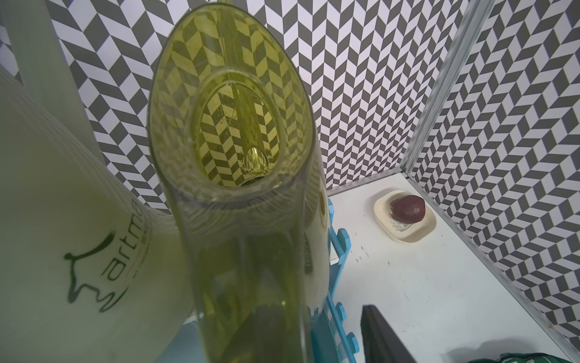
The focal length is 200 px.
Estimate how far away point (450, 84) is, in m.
0.520
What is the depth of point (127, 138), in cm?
34.2
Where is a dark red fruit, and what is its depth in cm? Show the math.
Location: (407, 208)
Edge pixels: (407, 195), (407, 223)
Size in pixels = 223 - 195 = 28 px
Physical size ≈ 7.0 cm
Depth = focal length × physical size / size in pixels = 200 × 7.0 / 28 = 50.0 cm
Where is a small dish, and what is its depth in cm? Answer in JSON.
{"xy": [407, 233], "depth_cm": 53.9}
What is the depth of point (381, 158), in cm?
67.3
